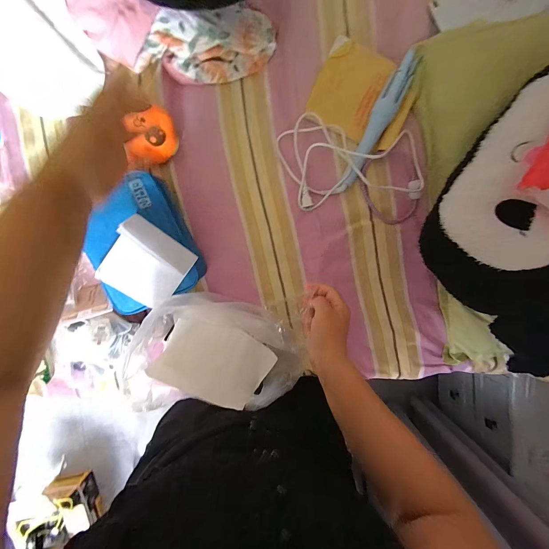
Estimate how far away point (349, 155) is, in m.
0.60
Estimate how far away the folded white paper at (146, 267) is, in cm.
55.7
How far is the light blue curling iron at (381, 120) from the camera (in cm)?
60.9
